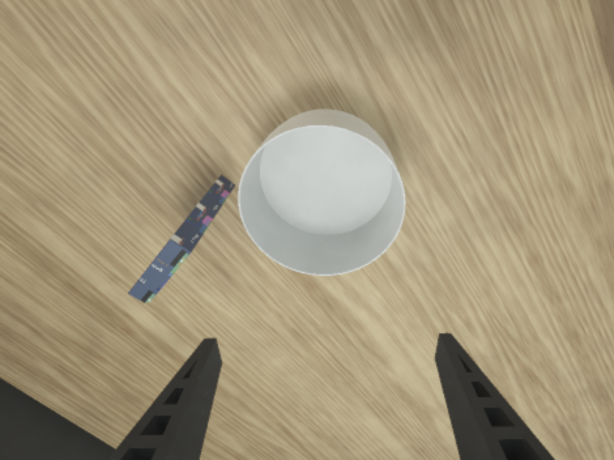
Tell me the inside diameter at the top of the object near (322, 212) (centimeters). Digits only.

14

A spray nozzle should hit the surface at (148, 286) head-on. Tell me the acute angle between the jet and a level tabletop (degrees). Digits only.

90

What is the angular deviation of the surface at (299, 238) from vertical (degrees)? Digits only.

5

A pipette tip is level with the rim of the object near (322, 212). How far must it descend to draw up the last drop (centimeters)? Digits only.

7

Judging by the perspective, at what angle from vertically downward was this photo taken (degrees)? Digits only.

31

